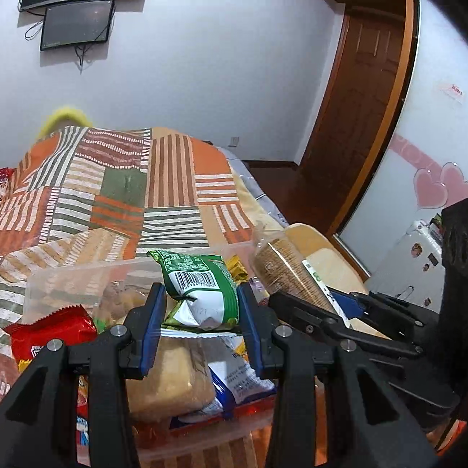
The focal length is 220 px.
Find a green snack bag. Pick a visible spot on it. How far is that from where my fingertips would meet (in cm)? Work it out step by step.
Where the fingertips would meet: at (202, 290), depth ≈ 13.1 cm
Green snack bag: at (198, 288), depth ≈ 10.7 cm
Ahead = object depth - fingertip depth = 10.7 - 13.1 = -2.4 cm
Right of the fingertips ≈ -0.2 cm
Down from the fingertips ≈ -0.7 cm
Straight-line distance = √(ahead² + right² + down²) = √((-2.4)² + (-0.2)² + (-0.7)²) = 2.5 cm
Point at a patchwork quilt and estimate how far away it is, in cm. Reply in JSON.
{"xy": [116, 202], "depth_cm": 44.9}
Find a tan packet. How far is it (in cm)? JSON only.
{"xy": [166, 374], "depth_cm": 9.9}
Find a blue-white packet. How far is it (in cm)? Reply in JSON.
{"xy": [238, 371], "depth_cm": 13.6}
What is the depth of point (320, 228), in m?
1.510
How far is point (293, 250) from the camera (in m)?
0.145
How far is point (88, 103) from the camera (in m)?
1.049
